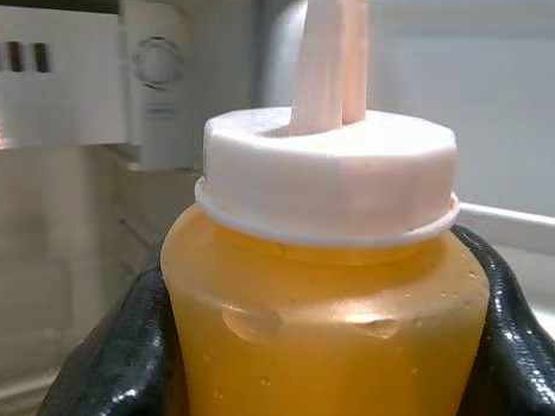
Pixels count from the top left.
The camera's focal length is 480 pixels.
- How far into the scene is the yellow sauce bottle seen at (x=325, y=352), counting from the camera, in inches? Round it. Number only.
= 2
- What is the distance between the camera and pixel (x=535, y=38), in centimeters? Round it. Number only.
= 21
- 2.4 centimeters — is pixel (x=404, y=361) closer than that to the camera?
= No.
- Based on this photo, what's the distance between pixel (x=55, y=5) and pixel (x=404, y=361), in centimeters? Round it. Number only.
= 36
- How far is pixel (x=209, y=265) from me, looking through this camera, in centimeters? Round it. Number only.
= 6
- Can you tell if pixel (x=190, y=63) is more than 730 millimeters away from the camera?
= No.
